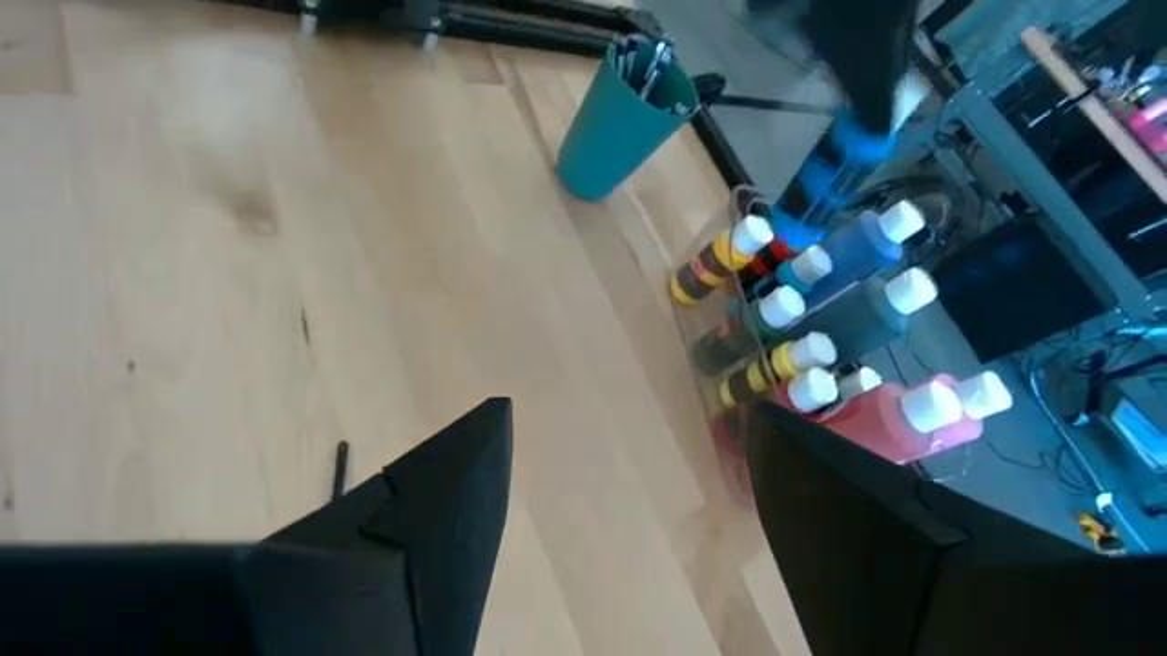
If this image were displayed mirrored, would the white cap at column 930, row 401 show up on the right or left half? left
Which way should the camera pan to push the bottle at column 888, row 420 out of the frame as quickly as possible: right or left? left
